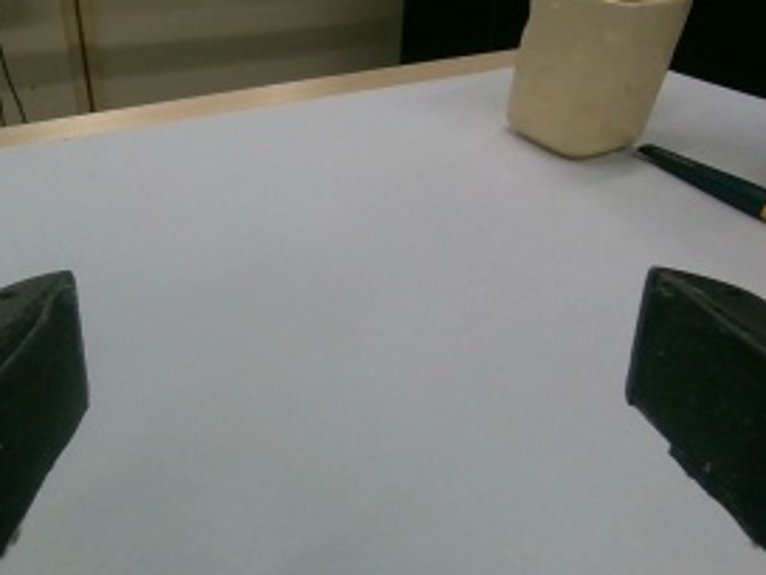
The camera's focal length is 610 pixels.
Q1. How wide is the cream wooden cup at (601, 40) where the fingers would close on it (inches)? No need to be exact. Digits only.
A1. 4

